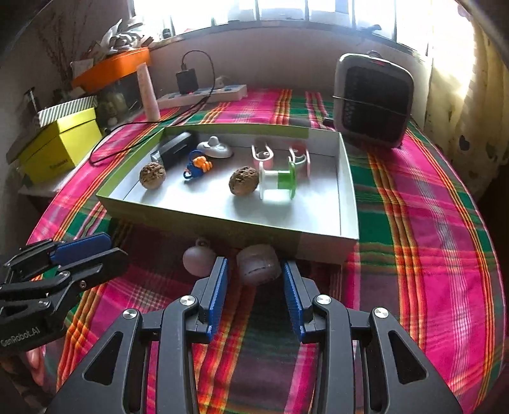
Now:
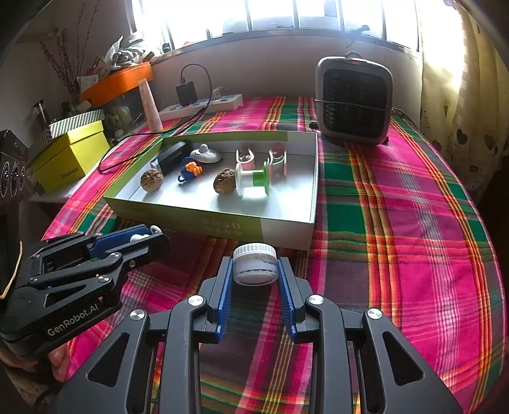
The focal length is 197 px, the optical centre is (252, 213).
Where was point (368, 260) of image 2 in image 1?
[398, 273]
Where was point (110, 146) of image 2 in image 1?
[103, 135]
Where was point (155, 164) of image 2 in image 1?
[156, 157]
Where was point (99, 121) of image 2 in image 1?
[92, 108]
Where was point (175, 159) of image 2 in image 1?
[179, 152]
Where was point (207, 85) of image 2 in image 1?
[210, 73]
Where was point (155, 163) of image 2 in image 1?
[156, 156]
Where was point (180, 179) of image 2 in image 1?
[186, 175]
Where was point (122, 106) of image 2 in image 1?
[116, 93]
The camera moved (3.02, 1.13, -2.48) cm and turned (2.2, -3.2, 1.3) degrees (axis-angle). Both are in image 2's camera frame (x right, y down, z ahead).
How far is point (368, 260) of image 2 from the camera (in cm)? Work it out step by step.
Match in image 1: (398, 273)
Lens distortion: too large to triangulate
Estimated depth ≈ 13.7 cm
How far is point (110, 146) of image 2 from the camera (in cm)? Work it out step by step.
Match in image 1: (103, 135)
Lens distortion: too large to triangulate
Estimated depth ≈ 45.3 cm
